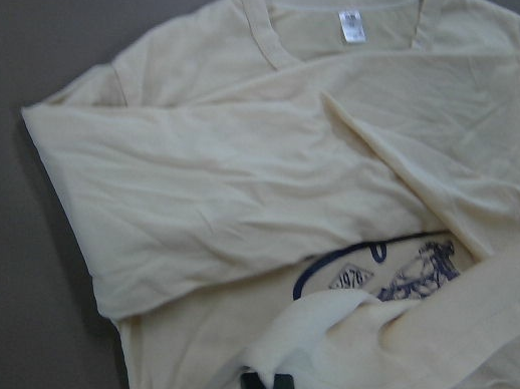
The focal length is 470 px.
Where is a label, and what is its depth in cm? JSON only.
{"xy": [350, 18], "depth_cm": 38.8}
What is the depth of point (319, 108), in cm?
36.1
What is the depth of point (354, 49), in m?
0.38
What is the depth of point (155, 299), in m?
0.30
